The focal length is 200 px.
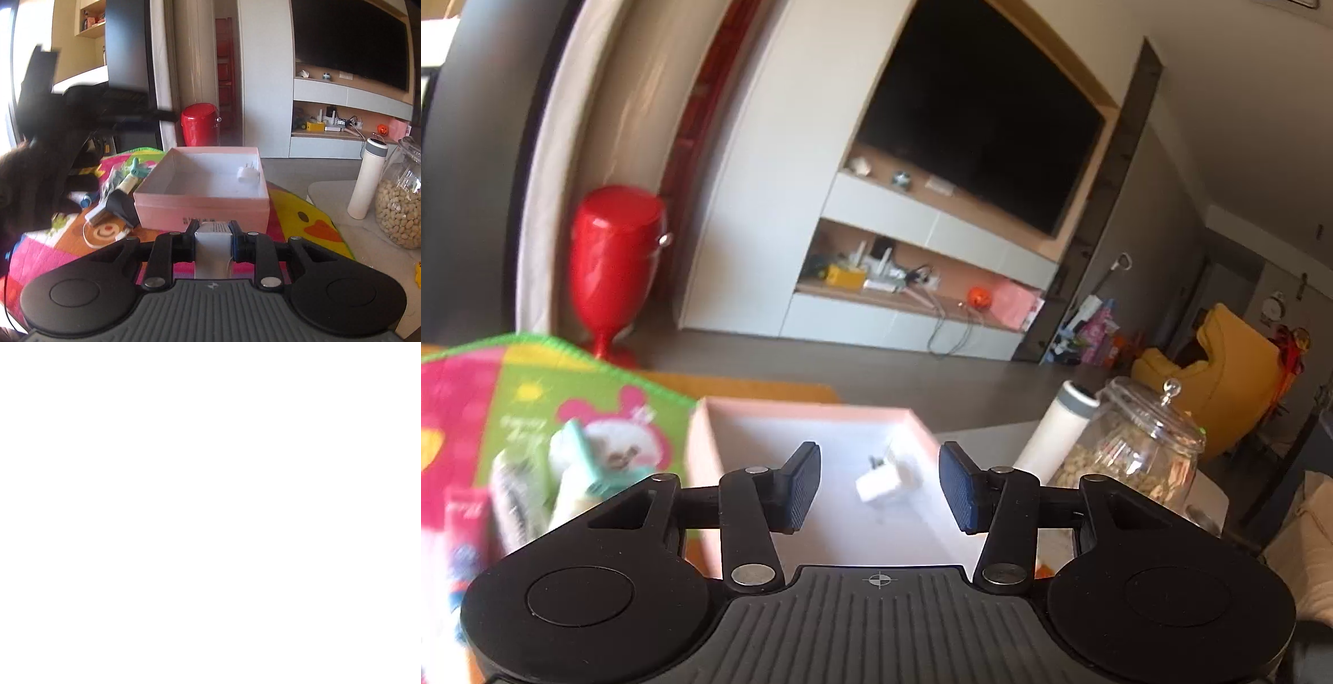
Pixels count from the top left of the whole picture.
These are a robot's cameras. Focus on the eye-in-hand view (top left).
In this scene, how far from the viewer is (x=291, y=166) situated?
1.697 m

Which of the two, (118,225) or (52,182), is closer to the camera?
(52,182)

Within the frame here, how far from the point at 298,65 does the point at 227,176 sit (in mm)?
1631

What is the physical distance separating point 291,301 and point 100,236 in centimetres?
33.6

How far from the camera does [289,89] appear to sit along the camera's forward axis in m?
1.523

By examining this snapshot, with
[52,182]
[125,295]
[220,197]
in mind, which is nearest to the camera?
[125,295]

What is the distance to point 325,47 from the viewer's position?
1.356m

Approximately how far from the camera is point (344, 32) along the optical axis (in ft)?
4.045

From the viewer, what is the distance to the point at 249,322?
0.038 meters

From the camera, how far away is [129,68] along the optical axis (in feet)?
3.709

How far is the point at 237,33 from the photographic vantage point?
1449 mm

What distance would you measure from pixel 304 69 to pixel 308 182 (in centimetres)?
106.1

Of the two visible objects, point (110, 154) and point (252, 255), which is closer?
point (252, 255)

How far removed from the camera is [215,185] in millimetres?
421

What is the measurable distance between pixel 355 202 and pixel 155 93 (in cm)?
125.0

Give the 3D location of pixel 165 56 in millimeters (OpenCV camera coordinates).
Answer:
(-290, -729, 1084)

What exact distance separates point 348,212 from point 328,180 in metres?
1.164

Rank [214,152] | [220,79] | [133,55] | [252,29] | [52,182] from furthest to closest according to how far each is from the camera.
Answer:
1. [220,79]
2. [252,29]
3. [133,55]
4. [214,152]
5. [52,182]

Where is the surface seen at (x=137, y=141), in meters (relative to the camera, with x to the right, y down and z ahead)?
(-0.539, -0.222, 1.374)

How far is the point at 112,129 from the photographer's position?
0.652ft

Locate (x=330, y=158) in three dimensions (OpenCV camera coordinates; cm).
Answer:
(124.1, -13.9, 178.2)

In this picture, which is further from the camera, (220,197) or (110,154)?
(110,154)

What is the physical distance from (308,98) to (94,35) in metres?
2.346
